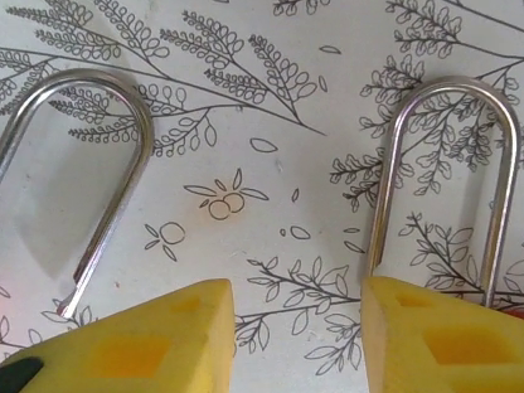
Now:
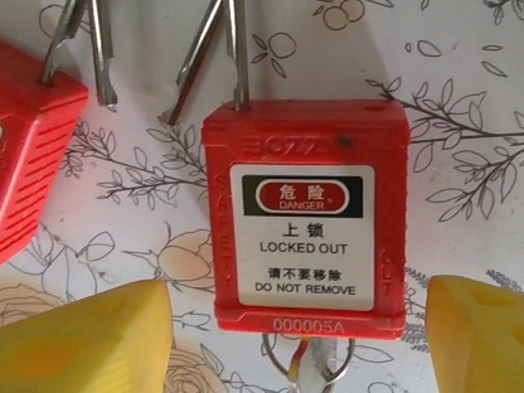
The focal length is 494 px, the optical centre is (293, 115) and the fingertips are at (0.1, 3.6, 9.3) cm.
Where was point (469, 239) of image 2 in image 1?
[342, 388]
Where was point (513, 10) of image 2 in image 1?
[366, 200]
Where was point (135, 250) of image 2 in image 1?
out of view
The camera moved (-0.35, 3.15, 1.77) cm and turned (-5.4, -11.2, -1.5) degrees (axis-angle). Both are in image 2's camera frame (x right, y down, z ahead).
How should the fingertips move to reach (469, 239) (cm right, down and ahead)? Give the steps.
Same point in image 1: (342, 388)
Lens distortion: small
With the camera's turn undone = (342, 388) rotated by (5.4, 11.2, 1.5) degrees = (431, 341)
Disparity in y = 341 - 239 = 102 px
Pixels from centre = 341 - 115 = 226 px
Depth = (focal length × move down - pixels from centre × move ahead) / disparity = (494 × 3.15 - 226 × 1.77) / 102 = (1556.1 - 400.02) / 102 = 1156.08 / 102 = 11.3 cm
Right of the camera = (x - centre x) × depth / focal length = (469 - 293) × 11.3 / 494 = 4.0 cm
Down from the camera = (y - centre y) × depth / focal length = (239 - 115) × 11.3 / 494 = 2.8 cm
Offset = (right, down, depth) - fingertips = (4.0, 2.8, 11.3) - (0.1, 3.6, 9.3) = (3.9, -0.8, 2.0) cm
Would the fingertips close on that exact spot? no
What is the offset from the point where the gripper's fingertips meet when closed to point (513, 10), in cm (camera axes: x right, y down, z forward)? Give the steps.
Same point in image 1: (366, 200)
Lens distortion: small
With the camera's turn undone = (366, 200) rotated by (5.4, 11.2, 1.5) degrees = (466, 159)
Disparity in y = 159 - 10 = 149 px
Pixels from centre = 159 - 115 = 44 px
Depth = (focal length × move down - pixels from centre × move ahead) / disparity = (494 × 3.15 - 44 × 1.77) / 149 = (1556.1 - 77.88) / 149 = 1478.22 / 149 = 9.9 cm
Right of the camera = (x - centre x) × depth / focal length = (513 - 293) × 9.9 / 494 = 4.4 cm
Down from the camera = (y - centre y) × depth / focal length = (10 - 115) × 9.9 / 494 = -2.1 cm
Offset = (right, down, depth) - fingertips = (4.4, -2.1, 9.9) - (0.1, 3.6, 9.3) = (4.3, -5.7, 0.6) cm
Would the fingertips close on that exact spot? no
